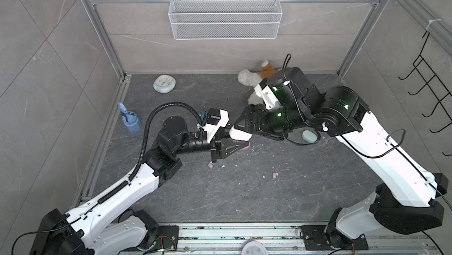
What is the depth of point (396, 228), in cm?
45.4
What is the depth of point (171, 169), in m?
0.564
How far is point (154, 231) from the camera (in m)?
0.659
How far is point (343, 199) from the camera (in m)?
0.832
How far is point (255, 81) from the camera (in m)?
1.077
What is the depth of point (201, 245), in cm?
74.1
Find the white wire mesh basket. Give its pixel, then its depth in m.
(188, 22), 0.956 m
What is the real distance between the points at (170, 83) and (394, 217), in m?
0.969
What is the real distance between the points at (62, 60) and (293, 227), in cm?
98.6
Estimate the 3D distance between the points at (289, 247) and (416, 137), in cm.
57.9
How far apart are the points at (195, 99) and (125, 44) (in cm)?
43.6
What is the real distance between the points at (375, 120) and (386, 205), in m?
0.184
